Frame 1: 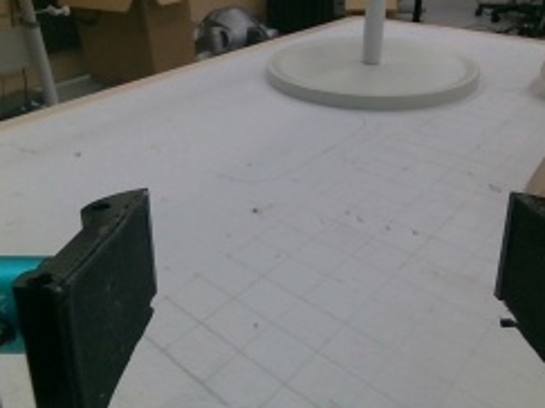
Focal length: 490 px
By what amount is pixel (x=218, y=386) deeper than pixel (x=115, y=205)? ~87 mm
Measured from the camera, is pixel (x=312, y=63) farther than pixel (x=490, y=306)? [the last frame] yes
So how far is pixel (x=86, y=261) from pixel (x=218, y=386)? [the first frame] ~122 mm
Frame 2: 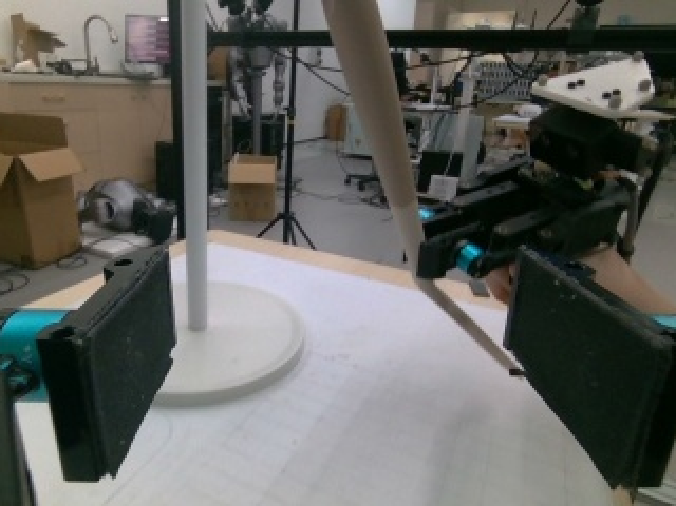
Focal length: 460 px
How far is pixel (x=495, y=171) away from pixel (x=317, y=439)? ~220 mm
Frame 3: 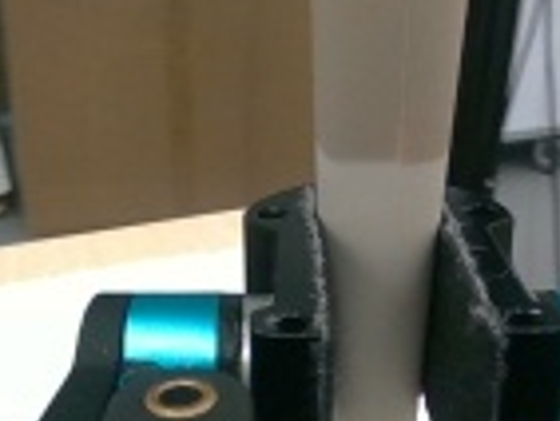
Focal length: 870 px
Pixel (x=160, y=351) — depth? ~82 mm
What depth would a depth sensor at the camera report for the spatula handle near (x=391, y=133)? ~88 mm
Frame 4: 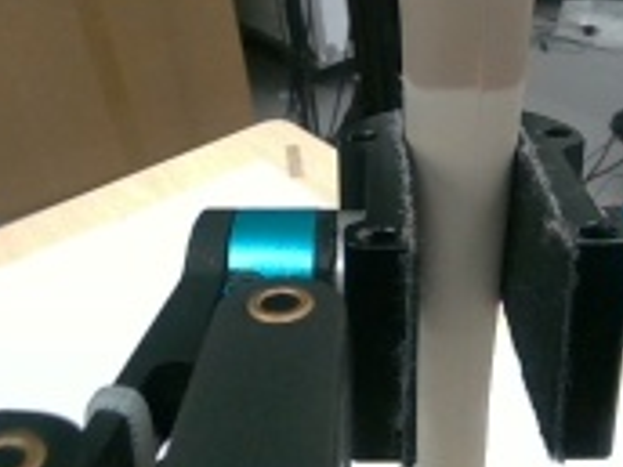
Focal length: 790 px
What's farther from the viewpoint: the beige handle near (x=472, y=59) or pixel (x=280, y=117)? pixel (x=280, y=117)
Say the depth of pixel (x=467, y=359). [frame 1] ~186 mm
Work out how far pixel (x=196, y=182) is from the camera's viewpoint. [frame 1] ~312 mm
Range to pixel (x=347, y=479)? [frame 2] ~298 mm
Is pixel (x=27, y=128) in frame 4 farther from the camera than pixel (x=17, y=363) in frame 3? yes
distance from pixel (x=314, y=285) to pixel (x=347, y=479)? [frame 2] ~295 mm
